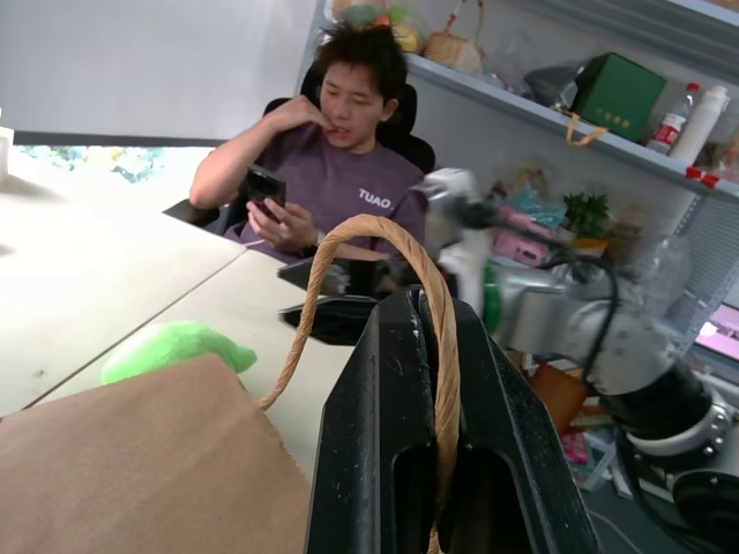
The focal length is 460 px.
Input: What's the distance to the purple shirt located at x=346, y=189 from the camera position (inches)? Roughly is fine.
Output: I'd say 41 in.
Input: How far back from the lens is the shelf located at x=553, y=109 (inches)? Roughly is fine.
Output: The camera is 53 in from the shelf located at x=553, y=109.
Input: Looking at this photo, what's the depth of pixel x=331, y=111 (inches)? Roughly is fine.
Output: Somewhere near 40 in.
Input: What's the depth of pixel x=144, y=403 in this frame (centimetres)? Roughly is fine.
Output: I'd say 19 cm.
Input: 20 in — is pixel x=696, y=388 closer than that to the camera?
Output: Yes
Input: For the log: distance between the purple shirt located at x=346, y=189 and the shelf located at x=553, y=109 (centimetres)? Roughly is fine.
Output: I get 75 cm.
